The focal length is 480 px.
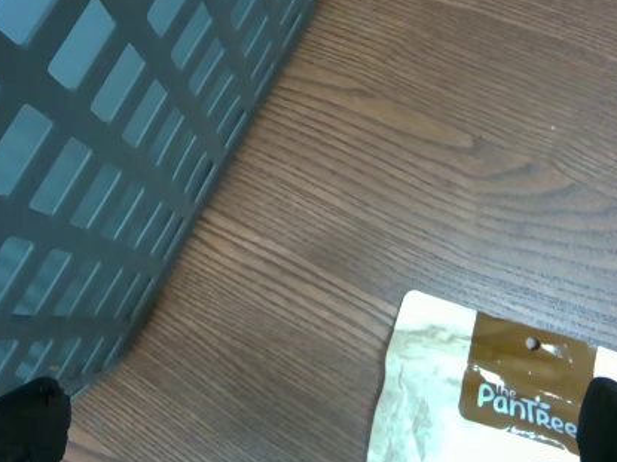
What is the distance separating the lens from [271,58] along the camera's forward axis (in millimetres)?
281

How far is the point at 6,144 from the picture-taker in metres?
0.14

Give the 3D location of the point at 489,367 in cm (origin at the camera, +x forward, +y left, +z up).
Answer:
(26.5, -10.1, -7.6)

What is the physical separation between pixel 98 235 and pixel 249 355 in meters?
0.13

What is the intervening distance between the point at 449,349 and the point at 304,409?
0.305 feet

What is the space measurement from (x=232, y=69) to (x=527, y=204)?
19.4 cm

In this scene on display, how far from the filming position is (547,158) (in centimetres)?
30.4

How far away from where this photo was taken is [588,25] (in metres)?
0.32

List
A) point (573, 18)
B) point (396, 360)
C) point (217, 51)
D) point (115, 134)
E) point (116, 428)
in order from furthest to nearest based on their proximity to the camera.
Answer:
point (573, 18) > point (116, 428) > point (396, 360) > point (217, 51) > point (115, 134)

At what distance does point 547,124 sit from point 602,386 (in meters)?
0.27

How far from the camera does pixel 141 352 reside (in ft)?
1.01

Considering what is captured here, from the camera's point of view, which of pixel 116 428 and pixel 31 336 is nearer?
pixel 31 336

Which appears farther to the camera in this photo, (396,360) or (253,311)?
(253,311)

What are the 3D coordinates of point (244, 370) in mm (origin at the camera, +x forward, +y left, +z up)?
(297, 39, -86)

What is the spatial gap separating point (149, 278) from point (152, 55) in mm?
141

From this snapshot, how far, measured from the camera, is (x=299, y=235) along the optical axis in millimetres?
312

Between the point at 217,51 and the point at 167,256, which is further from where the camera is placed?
the point at 167,256

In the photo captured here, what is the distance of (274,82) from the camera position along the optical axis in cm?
32.6

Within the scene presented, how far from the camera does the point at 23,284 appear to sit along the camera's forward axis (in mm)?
170

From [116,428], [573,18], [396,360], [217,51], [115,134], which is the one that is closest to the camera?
[115,134]

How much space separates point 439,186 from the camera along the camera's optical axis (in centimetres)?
30.8

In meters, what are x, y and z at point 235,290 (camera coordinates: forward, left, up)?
(0.309, 0.046, -0.038)

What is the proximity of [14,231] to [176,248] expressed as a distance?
0.14 meters
